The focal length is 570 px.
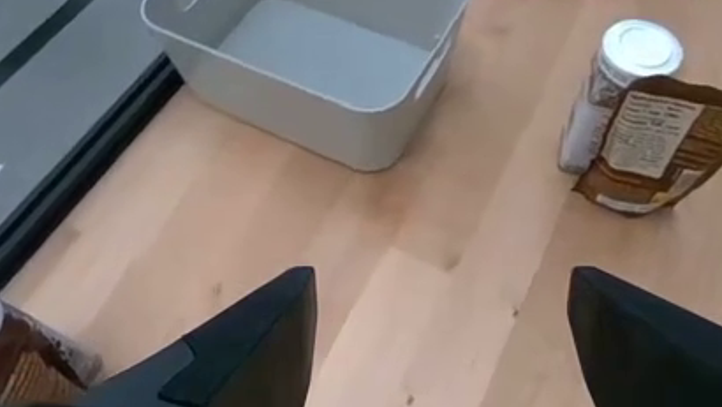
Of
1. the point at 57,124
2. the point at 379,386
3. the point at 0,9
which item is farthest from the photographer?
the point at 0,9

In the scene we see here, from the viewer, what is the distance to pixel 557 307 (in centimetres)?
35.1

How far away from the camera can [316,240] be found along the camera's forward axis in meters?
0.381

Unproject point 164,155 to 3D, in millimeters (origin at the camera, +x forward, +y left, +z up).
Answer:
(419, 141, 34)

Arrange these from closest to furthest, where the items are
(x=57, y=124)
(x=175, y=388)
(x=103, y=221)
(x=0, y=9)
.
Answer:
1. (x=175, y=388)
2. (x=103, y=221)
3. (x=57, y=124)
4. (x=0, y=9)

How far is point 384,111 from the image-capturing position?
335 millimetres

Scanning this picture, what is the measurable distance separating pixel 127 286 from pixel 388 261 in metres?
0.167

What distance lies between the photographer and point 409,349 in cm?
34.2

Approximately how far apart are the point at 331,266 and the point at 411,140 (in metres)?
0.113

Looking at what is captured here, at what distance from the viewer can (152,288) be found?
1.213ft

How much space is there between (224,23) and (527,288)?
309 millimetres

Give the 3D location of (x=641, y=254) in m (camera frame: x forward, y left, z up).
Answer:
(0.365, -0.184, -0.034)

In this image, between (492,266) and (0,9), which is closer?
(492,266)

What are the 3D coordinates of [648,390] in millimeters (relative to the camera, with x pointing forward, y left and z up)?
(78, -40, -26)

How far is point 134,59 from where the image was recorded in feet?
5.252

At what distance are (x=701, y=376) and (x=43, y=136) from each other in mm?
1665

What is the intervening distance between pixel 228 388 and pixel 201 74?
1.188 feet

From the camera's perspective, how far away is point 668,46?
31.2 centimetres

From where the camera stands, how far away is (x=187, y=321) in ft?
1.174

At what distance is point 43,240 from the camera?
1.277 ft

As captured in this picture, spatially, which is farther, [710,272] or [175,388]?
[710,272]

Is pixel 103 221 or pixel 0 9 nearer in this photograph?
pixel 103 221

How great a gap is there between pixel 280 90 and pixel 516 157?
0.173 metres
